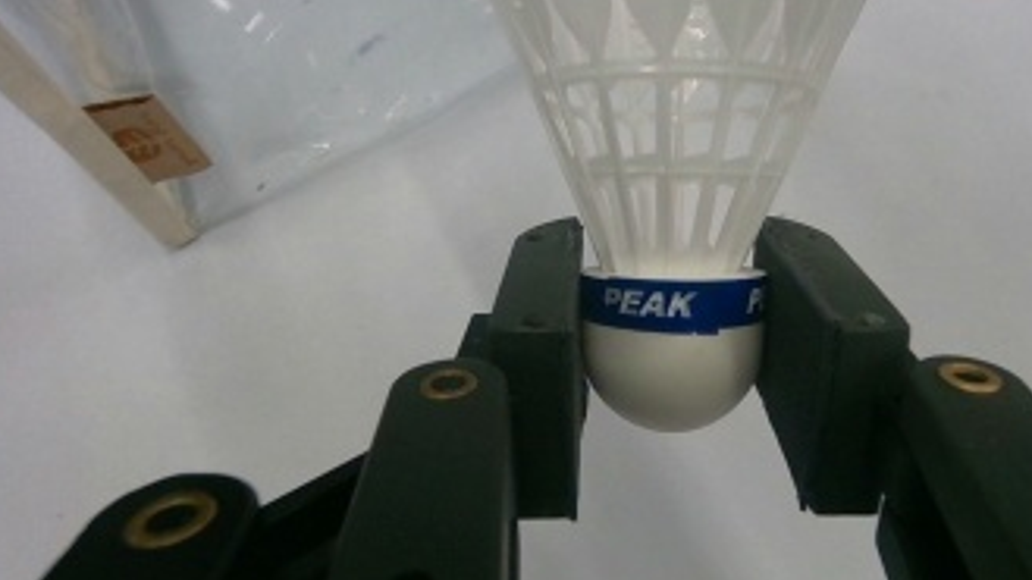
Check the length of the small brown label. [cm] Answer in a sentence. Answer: Taking its longest dimension, the small brown label measures about 2.8 cm.
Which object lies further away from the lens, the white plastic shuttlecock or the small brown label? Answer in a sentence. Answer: In this photo, of the white plastic shuttlecock and the small brown label, the more distant one is the small brown label.
